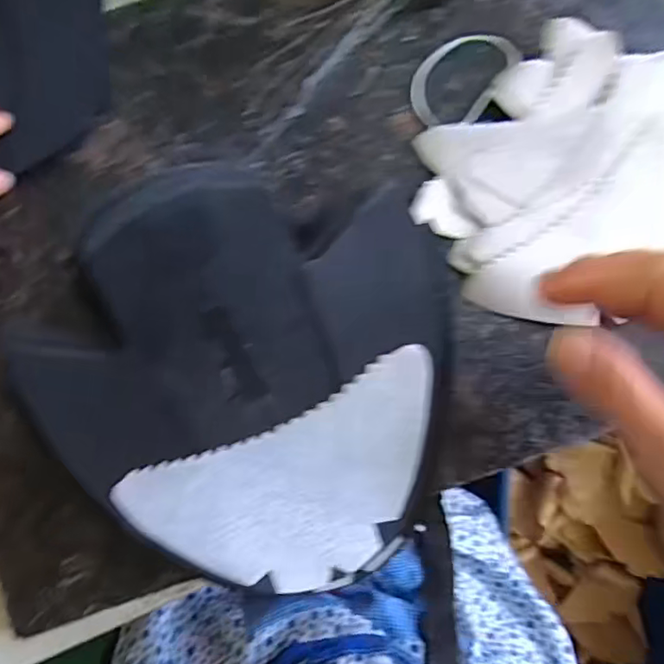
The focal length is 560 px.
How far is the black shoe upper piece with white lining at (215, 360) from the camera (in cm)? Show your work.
Edge pixels: (8, 374), (450, 374)
True span ≈ 20.0 cm
Apparent span = 450 - 8 = 442 px
Distance from the camera = focal length × true span / apparent span = 560 × 20.0 / 442 = 25.3 cm
